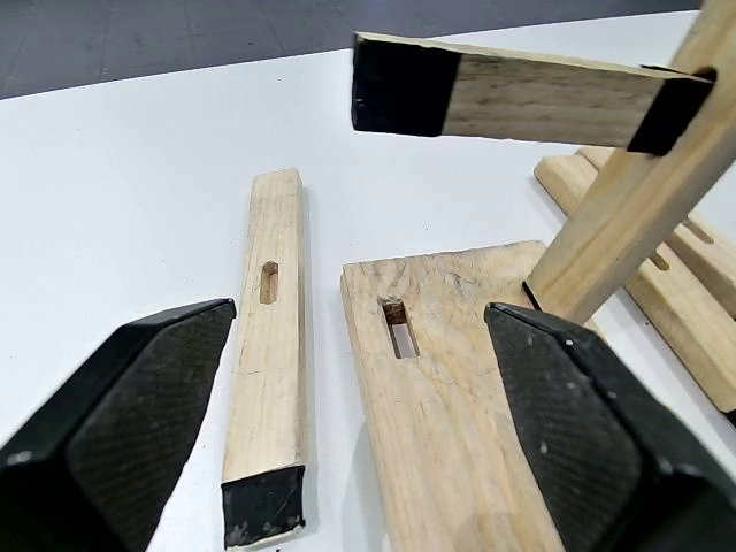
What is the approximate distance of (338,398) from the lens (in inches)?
7.76

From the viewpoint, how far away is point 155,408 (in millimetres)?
66

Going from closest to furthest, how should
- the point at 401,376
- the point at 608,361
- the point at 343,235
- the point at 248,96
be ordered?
1. the point at 608,361
2. the point at 401,376
3. the point at 343,235
4. the point at 248,96

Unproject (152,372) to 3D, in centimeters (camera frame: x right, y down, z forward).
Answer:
(-4.0, 1.4, 6.4)

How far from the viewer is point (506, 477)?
0.14 m

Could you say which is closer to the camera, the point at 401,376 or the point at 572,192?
the point at 401,376

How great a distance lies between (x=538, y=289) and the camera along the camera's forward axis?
201 millimetres

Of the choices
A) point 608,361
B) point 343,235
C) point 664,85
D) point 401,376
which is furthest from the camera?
point 343,235

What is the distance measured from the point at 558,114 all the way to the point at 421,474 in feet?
0.47

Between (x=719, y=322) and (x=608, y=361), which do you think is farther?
(x=719, y=322)

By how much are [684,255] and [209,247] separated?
323mm

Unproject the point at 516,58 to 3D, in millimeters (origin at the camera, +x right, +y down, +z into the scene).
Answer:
(42, -67, 100)

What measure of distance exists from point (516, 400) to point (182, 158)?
328 mm

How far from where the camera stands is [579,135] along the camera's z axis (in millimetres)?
119

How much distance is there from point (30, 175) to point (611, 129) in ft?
1.31

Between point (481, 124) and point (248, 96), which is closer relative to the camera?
point (481, 124)

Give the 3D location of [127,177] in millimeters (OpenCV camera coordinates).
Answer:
(-198, -96, 287)

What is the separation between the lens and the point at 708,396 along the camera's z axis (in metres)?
0.20

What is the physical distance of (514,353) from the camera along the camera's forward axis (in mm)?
84

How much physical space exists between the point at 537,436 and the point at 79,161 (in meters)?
0.39

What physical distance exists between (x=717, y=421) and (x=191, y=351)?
0.26 meters

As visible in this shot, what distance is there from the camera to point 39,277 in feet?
0.76

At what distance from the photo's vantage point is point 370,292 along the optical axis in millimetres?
204
